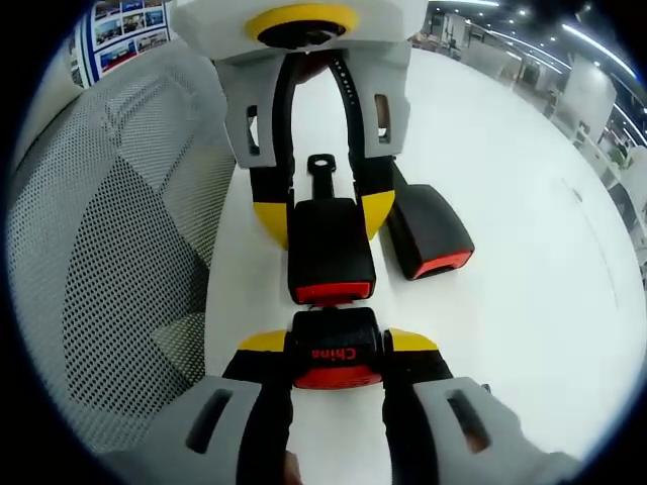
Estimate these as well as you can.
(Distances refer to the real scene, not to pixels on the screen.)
Q: Measure how far the point at 276,224 and the point at 328,403 are from each other.
A: The distance separating the point at 276,224 and the point at 328,403 is roughly 118 millimeters.
Q: Measure the straight-line distance from the point at 429,188 to the point at 475,263.
A: The 3D distance between the point at 429,188 and the point at 475,263 comes to 77 millimeters.
Q: Find the difference in distance from the camera, the point at 475,263 versus the point at 276,224.
A: From the viewpoint, the point at 475,263 is farther than the point at 276,224 by approximately 22 millimeters.
